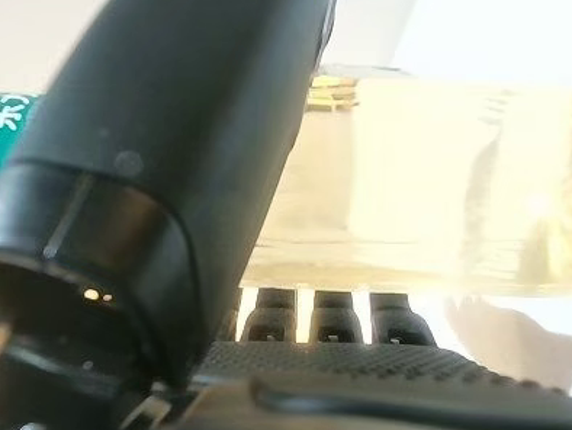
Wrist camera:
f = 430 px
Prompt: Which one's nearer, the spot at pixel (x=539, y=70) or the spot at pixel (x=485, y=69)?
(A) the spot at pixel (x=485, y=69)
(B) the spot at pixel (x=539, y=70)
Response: B

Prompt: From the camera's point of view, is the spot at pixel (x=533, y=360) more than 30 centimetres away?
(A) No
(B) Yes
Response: A

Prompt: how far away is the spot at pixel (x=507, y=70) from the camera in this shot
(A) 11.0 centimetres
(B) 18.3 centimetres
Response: B

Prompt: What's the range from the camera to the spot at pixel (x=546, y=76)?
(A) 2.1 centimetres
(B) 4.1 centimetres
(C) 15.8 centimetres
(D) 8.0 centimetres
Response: C

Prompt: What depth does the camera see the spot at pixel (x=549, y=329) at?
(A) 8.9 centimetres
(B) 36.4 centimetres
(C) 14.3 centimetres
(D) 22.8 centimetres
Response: C

